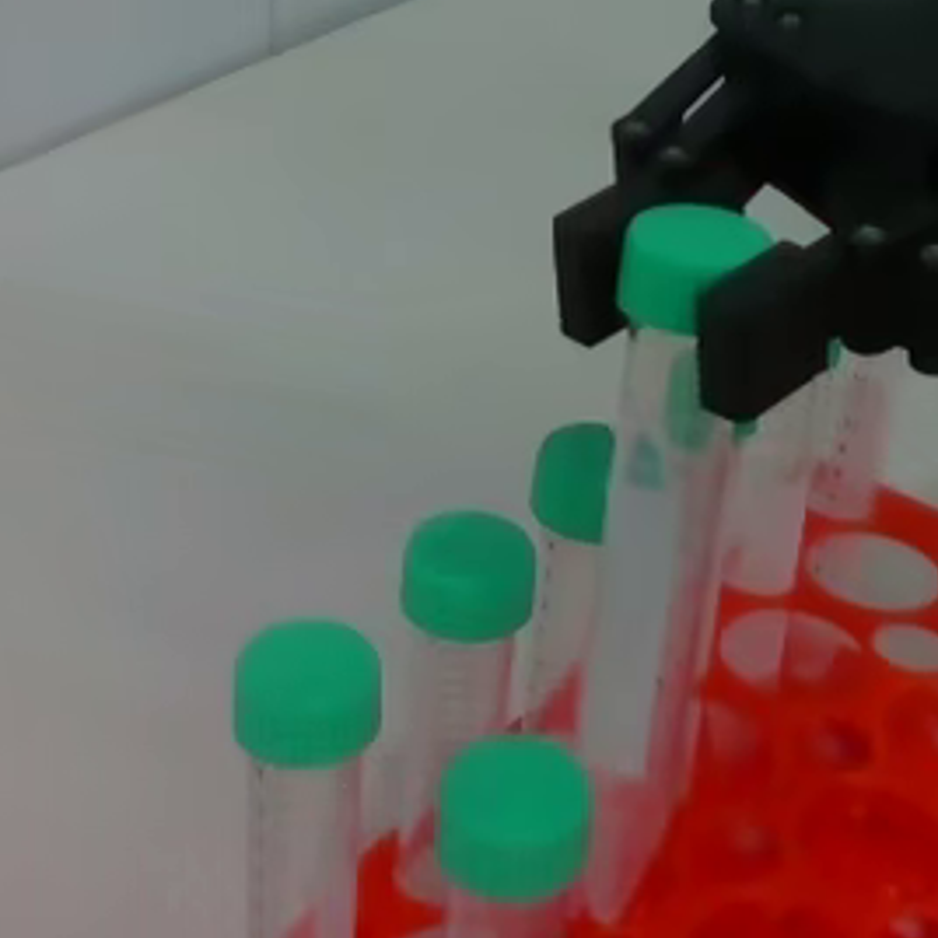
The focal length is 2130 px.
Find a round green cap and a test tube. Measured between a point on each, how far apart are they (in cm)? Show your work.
Round green cap: at (512, 796), depth ≈ 28.7 cm
Test tube: at (309, 680), depth ≈ 30.2 cm
Gap in the image plane ≈ 3.2 cm
Depth gap = 30.2 − 28.7 = 1.5 cm
Distance = √(gap in the image plane² + depth gap²) = √(3.2² + 1.5²) = 3.5 cm
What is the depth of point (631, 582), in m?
0.32
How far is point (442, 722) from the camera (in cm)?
34.2
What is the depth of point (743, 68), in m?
0.34
